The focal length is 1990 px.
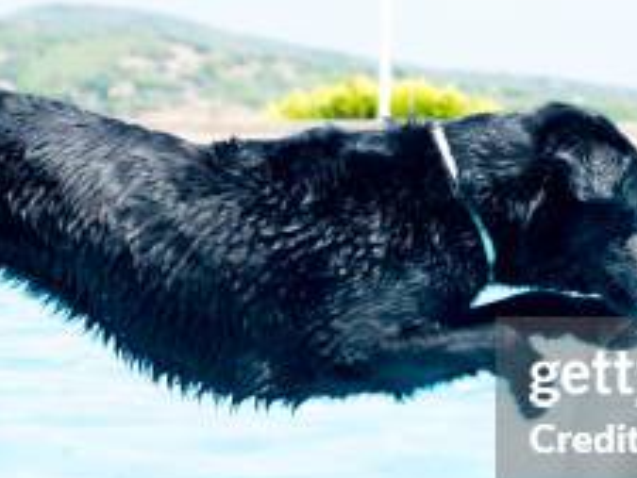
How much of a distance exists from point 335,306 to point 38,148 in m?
0.53

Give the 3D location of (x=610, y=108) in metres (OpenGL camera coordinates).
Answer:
(1.74, 0.78, -11.87)

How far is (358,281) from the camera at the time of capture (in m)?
2.97

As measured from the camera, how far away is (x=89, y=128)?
3.14 metres

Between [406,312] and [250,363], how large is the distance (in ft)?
0.93

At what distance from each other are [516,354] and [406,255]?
0.73 feet

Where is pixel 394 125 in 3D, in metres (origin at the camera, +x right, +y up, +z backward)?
(0.12, 0.18, -3.20)

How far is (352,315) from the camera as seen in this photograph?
9.71 feet

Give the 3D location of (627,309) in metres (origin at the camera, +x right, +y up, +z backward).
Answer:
(0.49, -0.11, -3.14)

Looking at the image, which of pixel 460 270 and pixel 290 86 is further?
pixel 290 86

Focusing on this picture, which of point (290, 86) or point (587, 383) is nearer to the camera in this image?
point (587, 383)

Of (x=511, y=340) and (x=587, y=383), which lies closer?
(x=511, y=340)

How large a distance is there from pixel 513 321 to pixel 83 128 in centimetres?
74

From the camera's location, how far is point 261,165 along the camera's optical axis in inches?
123

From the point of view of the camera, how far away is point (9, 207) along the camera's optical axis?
309 cm

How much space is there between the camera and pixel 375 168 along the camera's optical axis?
10.00ft

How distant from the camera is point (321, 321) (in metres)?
2.99

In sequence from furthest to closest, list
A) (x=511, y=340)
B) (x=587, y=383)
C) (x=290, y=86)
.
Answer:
(x=290, y=86), (x=587, y=383), (x=511, y=340)

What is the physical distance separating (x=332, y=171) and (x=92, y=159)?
373 mm

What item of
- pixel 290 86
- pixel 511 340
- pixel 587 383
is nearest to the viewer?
pixel 511 340

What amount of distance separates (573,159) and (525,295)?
0.28 metres

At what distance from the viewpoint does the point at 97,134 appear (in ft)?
10.3

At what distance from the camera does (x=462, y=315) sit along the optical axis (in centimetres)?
308
